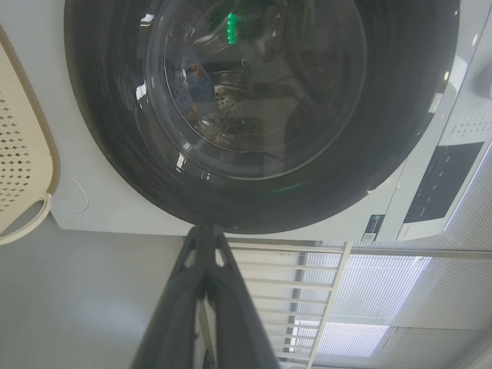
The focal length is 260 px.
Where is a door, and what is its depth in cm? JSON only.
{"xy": [127, 149], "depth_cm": 38.6}
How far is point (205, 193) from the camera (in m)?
0.42
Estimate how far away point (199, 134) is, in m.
0.43
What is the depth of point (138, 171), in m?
0.40
